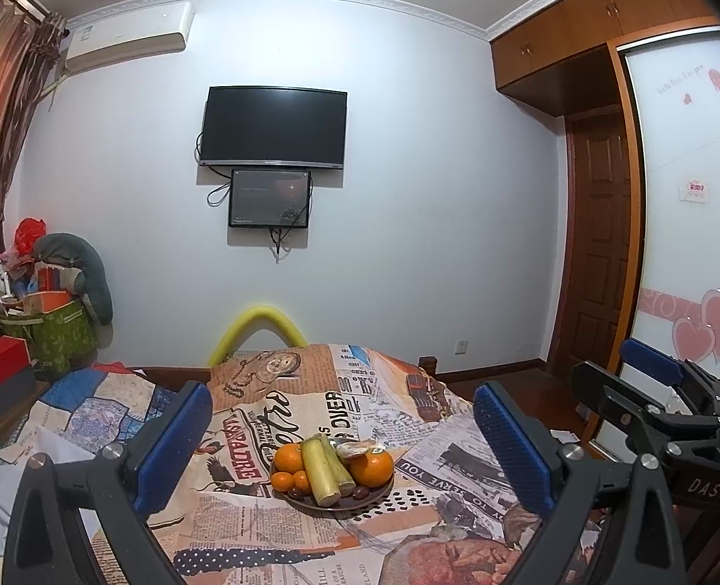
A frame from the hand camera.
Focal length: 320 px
Q: Range to the surface at (x=270, y=162)? Use centimeters.
A: Around 141 centimetres.
Q: How far is the door at (x=596, y=240) from me, looking through this camera? Use centimeters.
A: Around 171 centimetres.
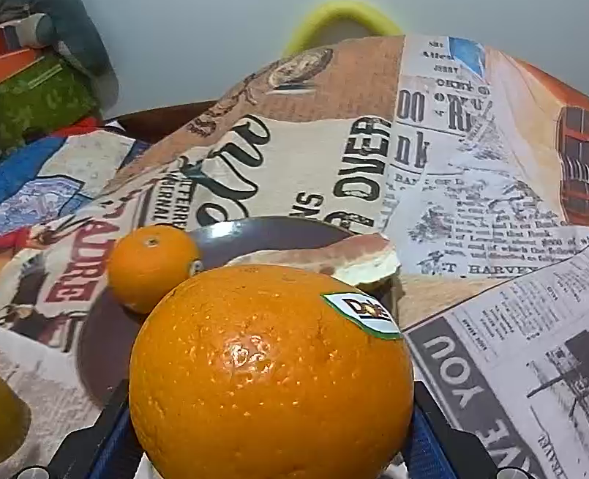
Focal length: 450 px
Q: Range to the orange at (x=271, y=390)? Use centimeters.
A: Around 8 centimetres.
Q: How far is the plate at (x=282, y=236) from me, looking through this camera? Use centimeters.
A: Around 32 centimetres.
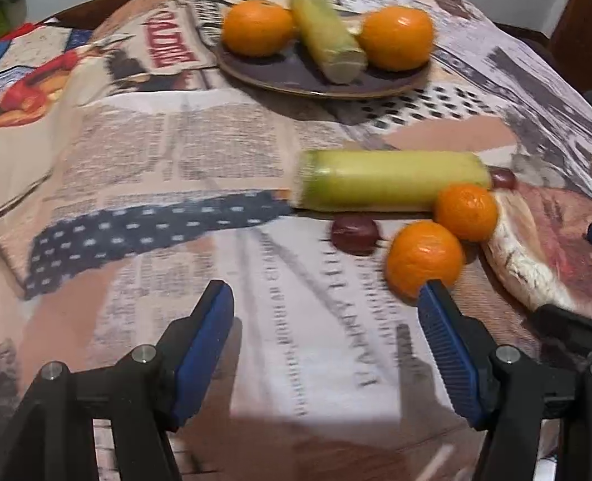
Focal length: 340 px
Q: Range to the newspaper-print cloth at (x=193, y=150)? Use centimeters.
A: Around 20 centimetres.
Q: How far is the longer green fruit at (x=391, y=181) from me, looking through this camera? Use centimeters.
A: Around 17 centimetres.
